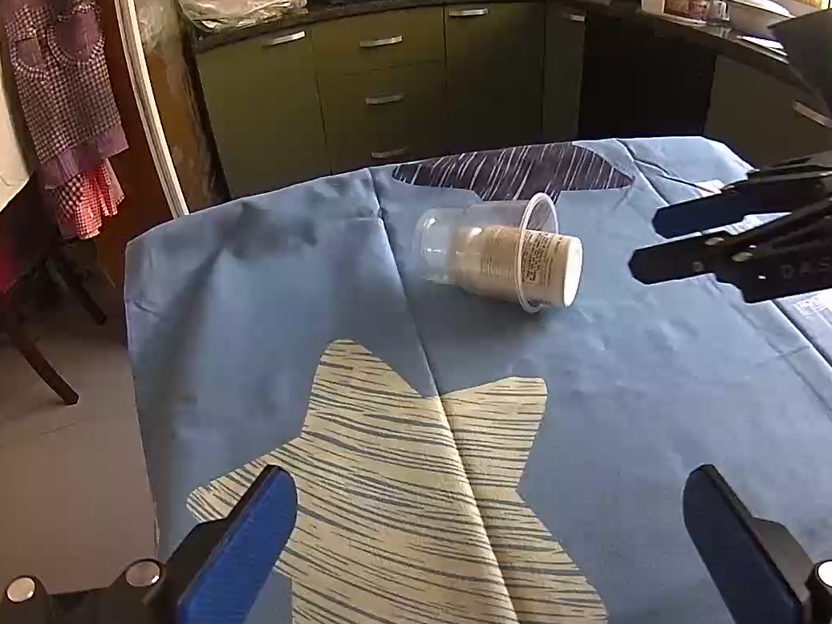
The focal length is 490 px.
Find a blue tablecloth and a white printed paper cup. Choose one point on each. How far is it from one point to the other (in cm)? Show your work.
Blue tablecloth: at (654, 390), depth ≈ 28.4 cm
White printed paper cup: at (546, 268), depth ≈ 29.4 cm
Gap in the image plane ≈ 9.8 cm
Depth gap = 29.4 - 28.4 = 1.0 cm
Total distance = √(gap in the image plane² + depth gap²) = √(9.8² + 1.0²) = 9.9 cm
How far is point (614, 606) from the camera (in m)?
0.19
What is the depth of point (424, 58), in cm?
154.9
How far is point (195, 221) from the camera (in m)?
0.39
